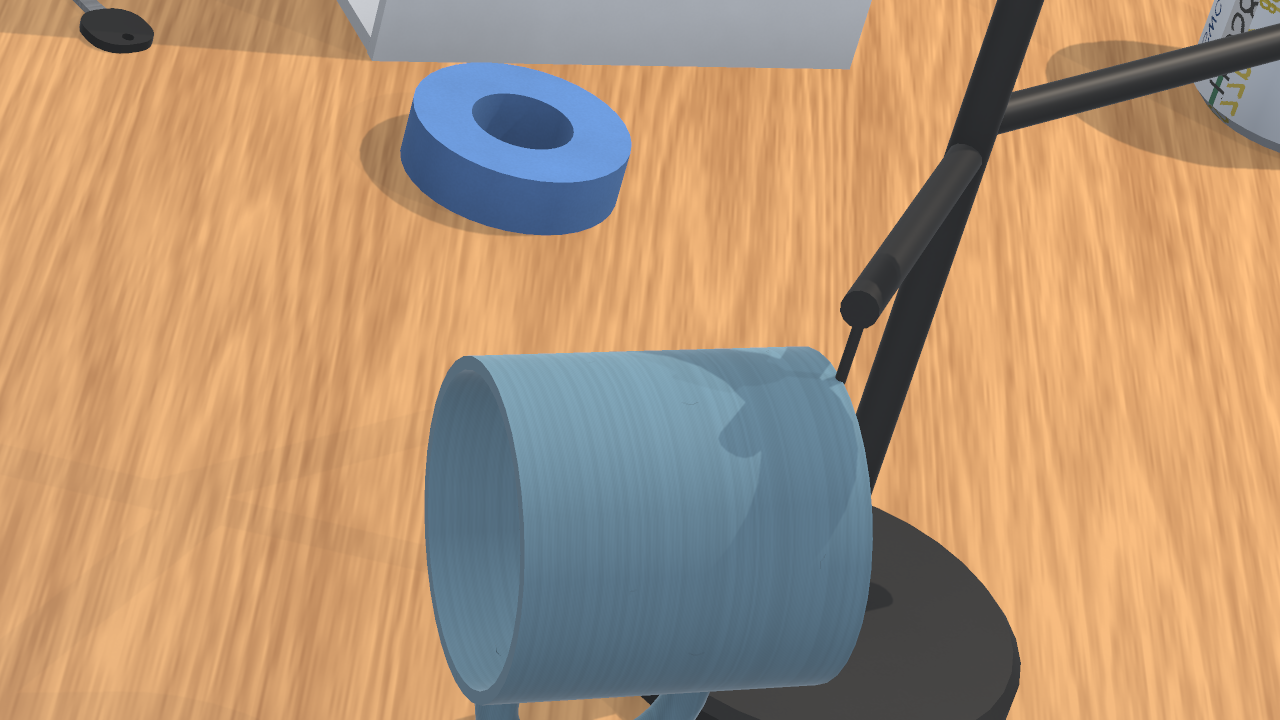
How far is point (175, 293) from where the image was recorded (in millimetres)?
1041

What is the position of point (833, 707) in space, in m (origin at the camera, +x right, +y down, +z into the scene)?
(0.049, 0.088, 0.934)

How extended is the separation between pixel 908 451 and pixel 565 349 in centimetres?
10.3

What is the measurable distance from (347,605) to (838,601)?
0.190 metres

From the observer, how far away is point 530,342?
1065 millimetres

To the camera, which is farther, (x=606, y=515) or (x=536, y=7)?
(x=536, y=7)

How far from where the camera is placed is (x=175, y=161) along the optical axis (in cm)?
109.9

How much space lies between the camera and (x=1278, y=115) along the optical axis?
127.1 centimetres

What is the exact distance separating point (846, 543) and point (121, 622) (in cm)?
21.4

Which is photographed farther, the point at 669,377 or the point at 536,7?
the point at 536,7

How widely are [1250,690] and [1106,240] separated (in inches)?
9.08

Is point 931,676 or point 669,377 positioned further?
point 931,676

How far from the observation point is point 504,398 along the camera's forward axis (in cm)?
77.7

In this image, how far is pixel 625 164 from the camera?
1.128 metres

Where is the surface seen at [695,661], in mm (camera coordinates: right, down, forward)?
(12, 64, 792)

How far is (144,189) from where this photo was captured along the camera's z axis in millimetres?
1082

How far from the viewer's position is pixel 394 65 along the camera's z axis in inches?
46.45

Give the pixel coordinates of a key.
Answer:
(114, 28)
